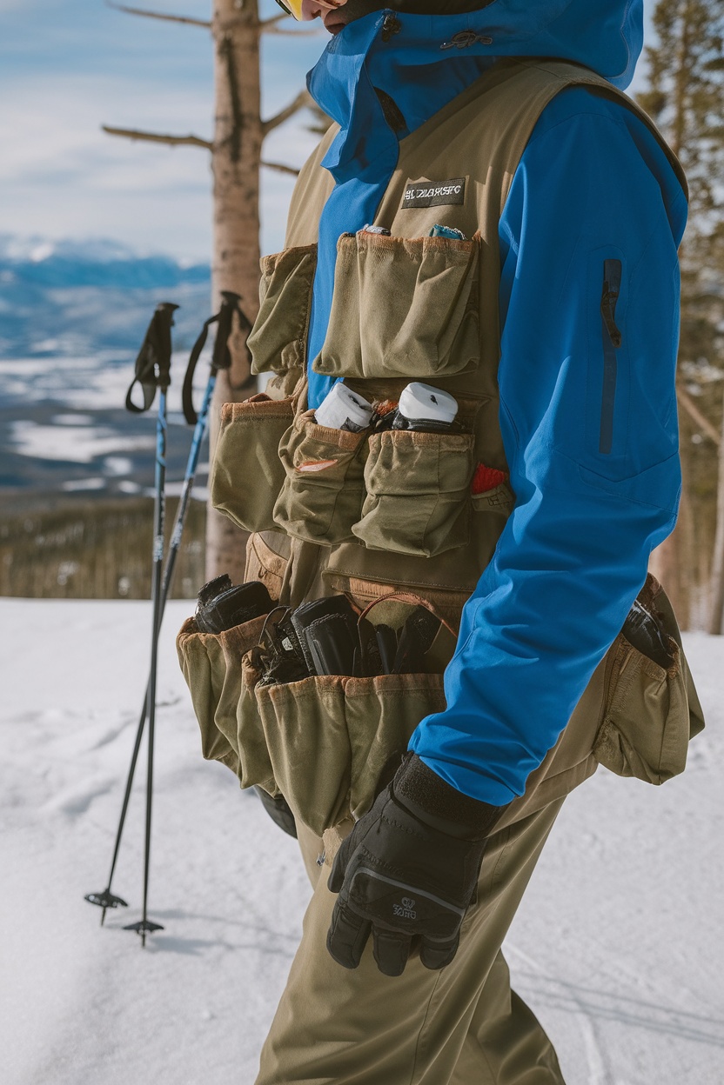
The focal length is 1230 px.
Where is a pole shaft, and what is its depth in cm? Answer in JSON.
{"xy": [154, 635], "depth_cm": 229.1}
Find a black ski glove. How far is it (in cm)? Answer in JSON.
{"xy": [409, 871], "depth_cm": 111.9}
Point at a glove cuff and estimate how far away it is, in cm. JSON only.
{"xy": [442, 802], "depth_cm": 112.4}
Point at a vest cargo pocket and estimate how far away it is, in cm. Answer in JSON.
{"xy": [648, 705], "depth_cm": 129.5}
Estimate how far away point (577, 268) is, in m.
1.112
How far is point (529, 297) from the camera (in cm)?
112.4
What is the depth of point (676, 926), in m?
2.264
